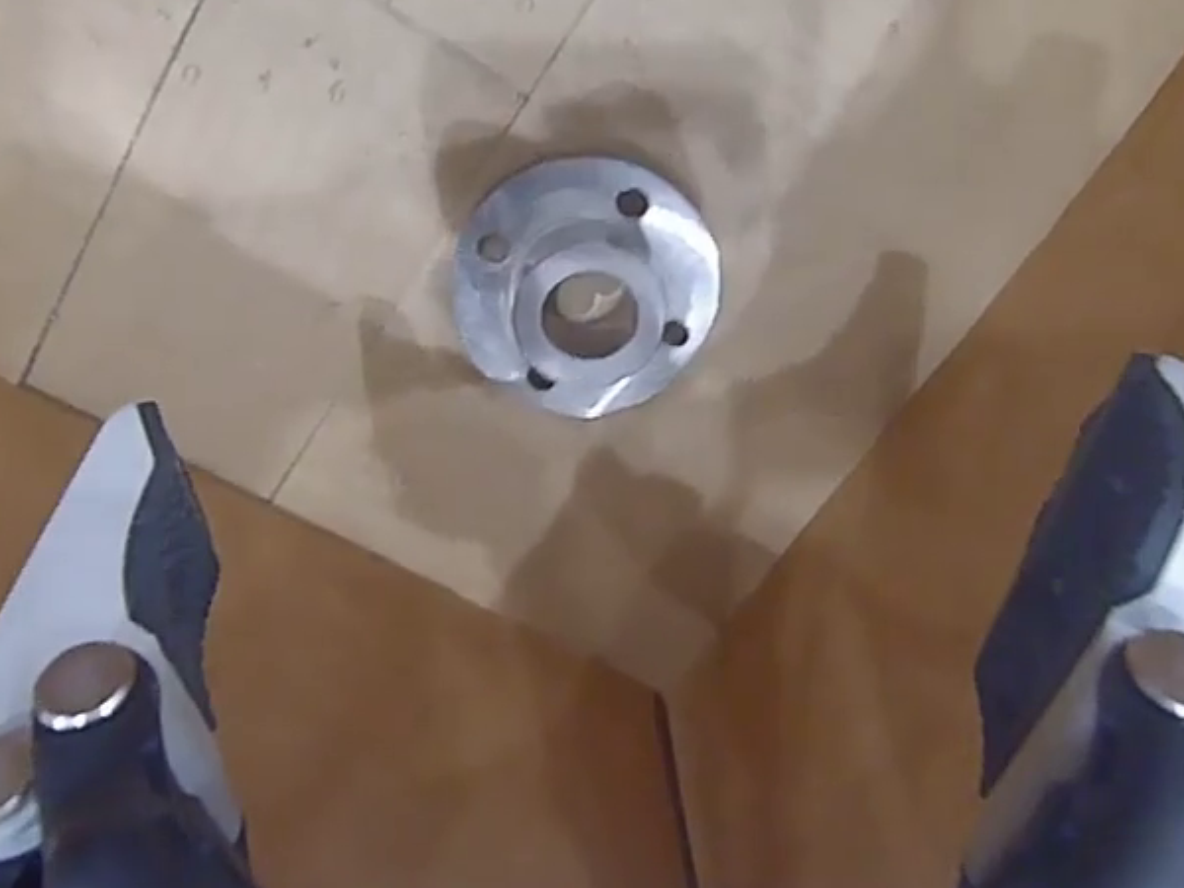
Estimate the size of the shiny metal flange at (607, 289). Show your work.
Actual size ≈ 5.4 cm
Endpoints: (454, 289), (719, 289)
Size in pixels = 719 − 454 = 265 px
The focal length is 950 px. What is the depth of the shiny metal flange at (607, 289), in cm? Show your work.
Distance from the camera = focal length × actual size ÷ size in pixels = 950 × 5.4 ÷ 265 = 19.4 cm
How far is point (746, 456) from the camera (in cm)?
21.8
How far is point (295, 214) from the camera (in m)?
0.190
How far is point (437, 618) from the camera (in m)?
0.220
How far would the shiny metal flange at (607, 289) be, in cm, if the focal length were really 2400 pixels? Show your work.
Distance from the camera = focal length × actual size ÷ size in pixels = 2400 × 5.4 ÷ 265 = 48.9 cm
